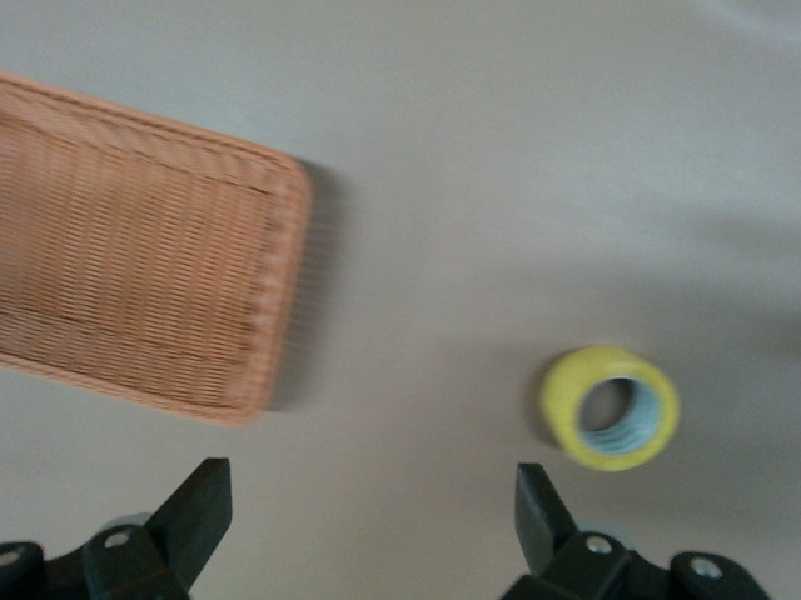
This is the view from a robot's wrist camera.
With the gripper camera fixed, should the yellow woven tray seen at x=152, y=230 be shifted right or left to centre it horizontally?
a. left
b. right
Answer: b.
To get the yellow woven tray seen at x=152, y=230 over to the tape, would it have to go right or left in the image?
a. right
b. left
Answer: a.
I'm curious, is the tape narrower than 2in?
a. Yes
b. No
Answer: b.
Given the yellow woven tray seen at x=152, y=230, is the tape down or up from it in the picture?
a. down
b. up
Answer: a.
